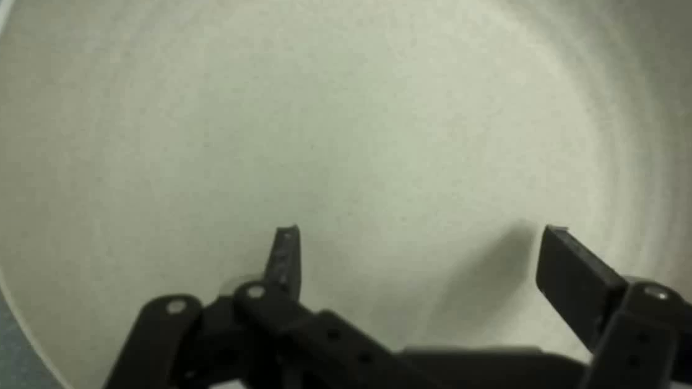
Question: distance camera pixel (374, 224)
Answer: 17.4 cm

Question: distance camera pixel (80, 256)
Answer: 17.9 cm

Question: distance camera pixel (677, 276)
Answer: 16.2 cm

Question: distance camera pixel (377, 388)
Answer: 7.7 cm

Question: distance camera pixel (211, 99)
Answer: 16.0 cm

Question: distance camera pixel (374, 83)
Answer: 15.5 cm

